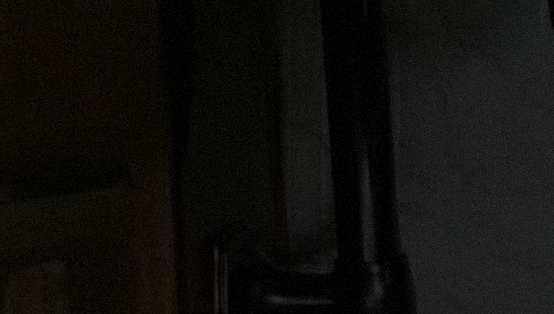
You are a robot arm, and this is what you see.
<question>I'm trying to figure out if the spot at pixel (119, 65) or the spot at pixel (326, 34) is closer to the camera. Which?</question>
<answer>the spot at pixel (119, 65)</answer>
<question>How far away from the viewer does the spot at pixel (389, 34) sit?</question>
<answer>10.9 inches</answer>
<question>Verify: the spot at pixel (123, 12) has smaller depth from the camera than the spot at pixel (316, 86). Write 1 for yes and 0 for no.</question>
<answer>1</answer>
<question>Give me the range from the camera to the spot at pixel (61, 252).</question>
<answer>5.6 inches</answer>
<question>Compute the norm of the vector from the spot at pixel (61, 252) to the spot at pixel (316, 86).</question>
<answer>6.7 inches</answer>
